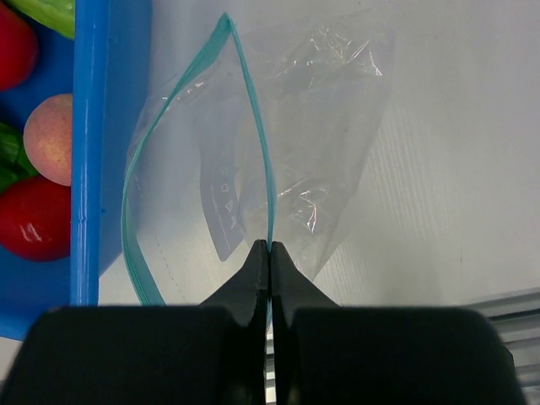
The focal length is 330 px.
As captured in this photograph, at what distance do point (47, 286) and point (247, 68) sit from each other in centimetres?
25.1

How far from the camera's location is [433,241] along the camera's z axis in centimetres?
31.4

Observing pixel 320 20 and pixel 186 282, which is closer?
pixel 320 20

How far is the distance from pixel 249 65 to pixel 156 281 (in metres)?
0.24

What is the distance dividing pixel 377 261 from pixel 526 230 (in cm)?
13.8

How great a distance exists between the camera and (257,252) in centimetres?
12.5

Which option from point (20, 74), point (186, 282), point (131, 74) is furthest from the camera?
point (186, 282)

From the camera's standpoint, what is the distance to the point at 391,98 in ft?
0.95

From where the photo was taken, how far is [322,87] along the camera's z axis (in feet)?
0.97

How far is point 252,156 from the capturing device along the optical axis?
1.036 ft

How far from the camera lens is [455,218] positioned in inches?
12.11

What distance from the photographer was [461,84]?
0.928 feet

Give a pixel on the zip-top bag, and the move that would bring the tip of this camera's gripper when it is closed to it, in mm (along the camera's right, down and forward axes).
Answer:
(329,118), offset (53, -99, 152)

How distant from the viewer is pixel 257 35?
291 millimetres

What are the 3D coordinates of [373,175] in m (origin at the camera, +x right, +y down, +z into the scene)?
(0.093, -0.028, 0.307)

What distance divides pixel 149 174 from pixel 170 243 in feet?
0.24

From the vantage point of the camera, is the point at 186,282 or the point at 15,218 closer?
the point at 15,218

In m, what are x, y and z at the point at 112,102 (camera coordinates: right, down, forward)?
(-0.108, -0.070, 0.220)
